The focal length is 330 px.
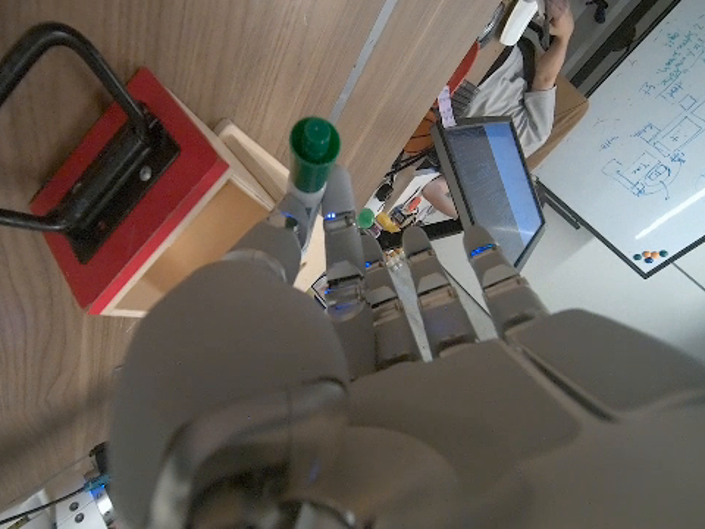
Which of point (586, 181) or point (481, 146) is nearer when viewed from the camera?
point (481, 146)

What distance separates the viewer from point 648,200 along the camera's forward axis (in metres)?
1.67

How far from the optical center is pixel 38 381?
1.019 ft

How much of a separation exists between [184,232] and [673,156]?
6.769ft

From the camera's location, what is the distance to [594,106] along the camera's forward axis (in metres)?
1.70

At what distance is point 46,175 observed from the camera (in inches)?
7.58

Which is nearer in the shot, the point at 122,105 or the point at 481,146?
the point at 122,105

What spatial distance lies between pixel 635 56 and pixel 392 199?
1.22m

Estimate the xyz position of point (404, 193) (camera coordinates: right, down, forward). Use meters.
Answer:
(0.216, -0.279, 1.449)

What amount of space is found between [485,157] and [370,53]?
61.4 centimetres

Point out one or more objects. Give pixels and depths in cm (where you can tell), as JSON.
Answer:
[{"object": "drawer", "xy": [132, 177], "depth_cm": 17.6}, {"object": "green-capped marker", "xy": [310, 146]}]

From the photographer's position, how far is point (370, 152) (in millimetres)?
534

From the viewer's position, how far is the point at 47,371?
31.2 centimetres

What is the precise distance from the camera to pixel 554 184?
1.84m

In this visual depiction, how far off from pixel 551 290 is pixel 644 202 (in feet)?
2.05

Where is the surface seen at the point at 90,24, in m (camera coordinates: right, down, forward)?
(-0.138, -0.116, 0.164)

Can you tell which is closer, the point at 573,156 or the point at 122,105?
the point at 122,105

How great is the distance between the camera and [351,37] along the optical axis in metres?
0.32
